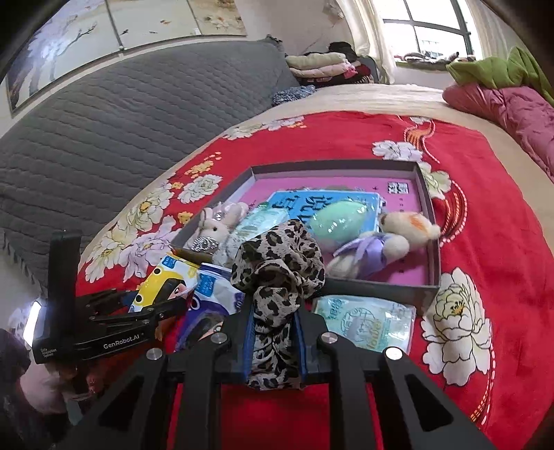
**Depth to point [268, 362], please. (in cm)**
10 cm from the camera.

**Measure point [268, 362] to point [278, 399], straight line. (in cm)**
roughly 7 cm

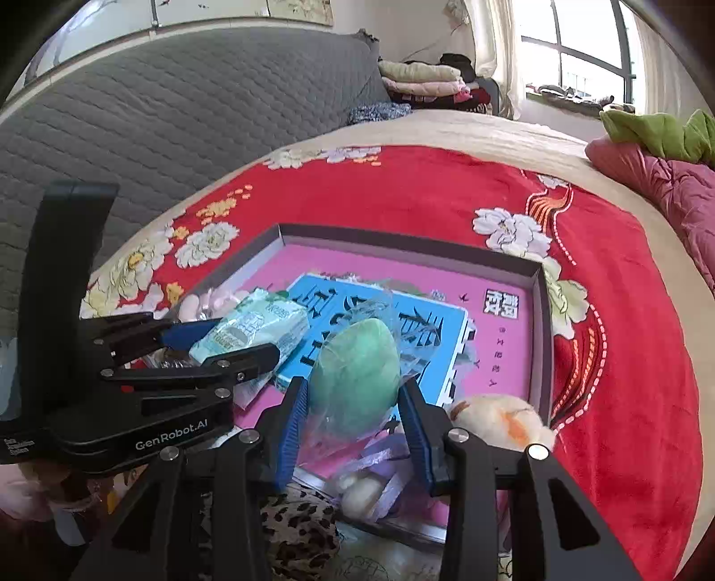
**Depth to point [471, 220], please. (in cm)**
31 cm from the camera.

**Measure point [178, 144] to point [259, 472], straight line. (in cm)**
roughly 80 cm

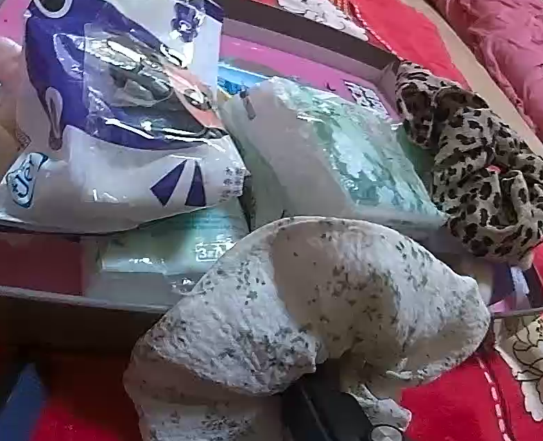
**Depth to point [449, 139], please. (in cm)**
17 cm from the camera.

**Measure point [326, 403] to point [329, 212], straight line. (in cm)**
roughly 5 cm

